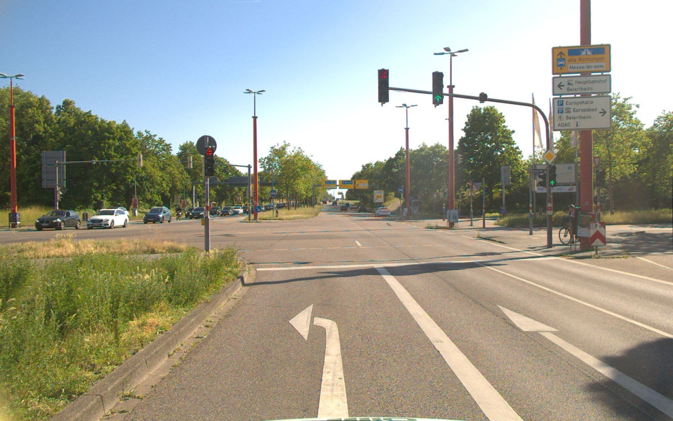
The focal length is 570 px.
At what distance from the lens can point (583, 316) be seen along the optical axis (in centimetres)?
805

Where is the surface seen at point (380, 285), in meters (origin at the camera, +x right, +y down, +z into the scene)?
(0.76, 1.46, 11.14)

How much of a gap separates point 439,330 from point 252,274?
21.1 feet

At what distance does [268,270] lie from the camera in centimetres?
1363

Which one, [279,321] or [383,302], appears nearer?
[279,321]

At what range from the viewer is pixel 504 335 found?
6.89 m

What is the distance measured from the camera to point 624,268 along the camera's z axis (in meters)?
14.6

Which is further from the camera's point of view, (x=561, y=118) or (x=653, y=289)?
(x=561, y=118)

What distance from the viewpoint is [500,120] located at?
7656 centimetres

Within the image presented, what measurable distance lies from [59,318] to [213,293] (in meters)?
3.11

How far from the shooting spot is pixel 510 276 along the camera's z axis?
12.5 m

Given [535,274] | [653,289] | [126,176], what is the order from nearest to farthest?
[653,289], [535,274], [126,176]

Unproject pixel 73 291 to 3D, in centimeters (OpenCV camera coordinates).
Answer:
(-301, 90, 636)

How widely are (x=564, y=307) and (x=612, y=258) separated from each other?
9.97 meters

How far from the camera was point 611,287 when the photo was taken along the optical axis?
433 inches

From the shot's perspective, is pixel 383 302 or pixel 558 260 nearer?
pixel 383 302

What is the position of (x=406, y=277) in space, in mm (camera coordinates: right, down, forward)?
(1384, 1448, 12212)

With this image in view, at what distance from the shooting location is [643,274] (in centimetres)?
1310

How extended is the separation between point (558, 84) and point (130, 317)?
58.8 feet

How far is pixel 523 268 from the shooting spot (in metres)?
14.4

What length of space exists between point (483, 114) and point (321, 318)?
244 feet

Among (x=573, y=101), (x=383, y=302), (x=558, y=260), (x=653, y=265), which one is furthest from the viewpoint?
(x=573, y=101)

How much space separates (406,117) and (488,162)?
1409cm
